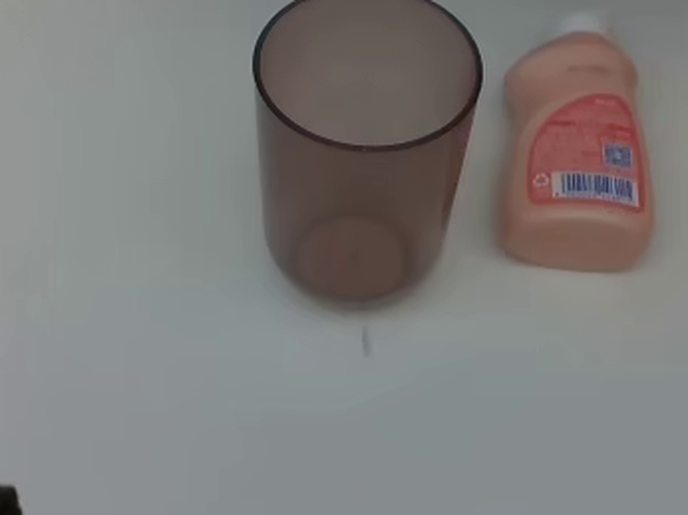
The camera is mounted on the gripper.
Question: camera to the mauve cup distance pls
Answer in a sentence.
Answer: It's 376 mm away.

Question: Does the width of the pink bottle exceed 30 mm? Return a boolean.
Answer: true

